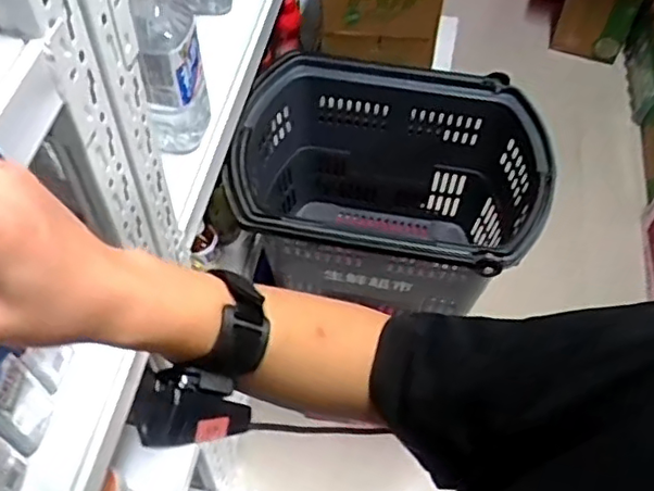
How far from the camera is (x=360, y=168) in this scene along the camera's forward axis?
4.289 ft

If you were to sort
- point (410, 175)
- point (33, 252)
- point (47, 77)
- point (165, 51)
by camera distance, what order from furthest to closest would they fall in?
point (410, 175)
point (165, 51)
point (47, 77)
point (33, 252)

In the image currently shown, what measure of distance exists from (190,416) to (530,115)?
87.4cm

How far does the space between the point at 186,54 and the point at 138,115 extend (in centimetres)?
17.3

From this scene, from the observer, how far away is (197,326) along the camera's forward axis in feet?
1.151

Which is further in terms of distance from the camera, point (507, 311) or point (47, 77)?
point (507, 311)

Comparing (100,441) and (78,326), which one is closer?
(78,326)

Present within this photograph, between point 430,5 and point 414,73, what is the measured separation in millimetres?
111

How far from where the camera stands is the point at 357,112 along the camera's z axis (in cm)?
120.9

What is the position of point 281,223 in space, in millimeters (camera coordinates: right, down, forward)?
(-63, -31, 942)

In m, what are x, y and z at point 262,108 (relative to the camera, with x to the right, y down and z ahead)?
(-0.110, -0.235, 1.152)

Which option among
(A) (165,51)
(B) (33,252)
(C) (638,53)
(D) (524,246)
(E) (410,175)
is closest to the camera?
(B) (33,252)

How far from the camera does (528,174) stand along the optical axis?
1.112 metres

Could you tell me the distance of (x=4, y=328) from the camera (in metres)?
0.284

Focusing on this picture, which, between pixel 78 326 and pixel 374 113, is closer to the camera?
pixel 78 326

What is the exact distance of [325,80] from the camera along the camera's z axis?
3.804ft

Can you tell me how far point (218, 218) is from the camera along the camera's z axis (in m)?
1.201

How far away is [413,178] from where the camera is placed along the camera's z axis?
1309mm

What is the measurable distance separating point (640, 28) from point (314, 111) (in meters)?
1.776

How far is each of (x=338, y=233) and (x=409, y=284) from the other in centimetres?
21.2

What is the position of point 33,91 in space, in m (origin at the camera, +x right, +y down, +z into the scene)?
(-0.184, -0.096, 0.422)

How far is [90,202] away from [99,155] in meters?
0.043

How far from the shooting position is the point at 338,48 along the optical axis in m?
1.261
